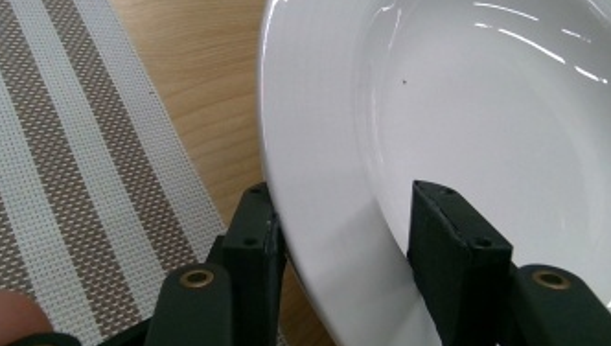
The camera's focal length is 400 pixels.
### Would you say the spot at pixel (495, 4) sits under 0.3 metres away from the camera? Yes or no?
Yes

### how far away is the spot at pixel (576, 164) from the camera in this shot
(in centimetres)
17.0

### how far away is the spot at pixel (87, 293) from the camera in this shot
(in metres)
0.118

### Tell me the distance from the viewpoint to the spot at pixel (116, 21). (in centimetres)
17.8

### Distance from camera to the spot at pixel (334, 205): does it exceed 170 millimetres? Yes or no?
No

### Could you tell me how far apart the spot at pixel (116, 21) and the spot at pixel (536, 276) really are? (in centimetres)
18.5

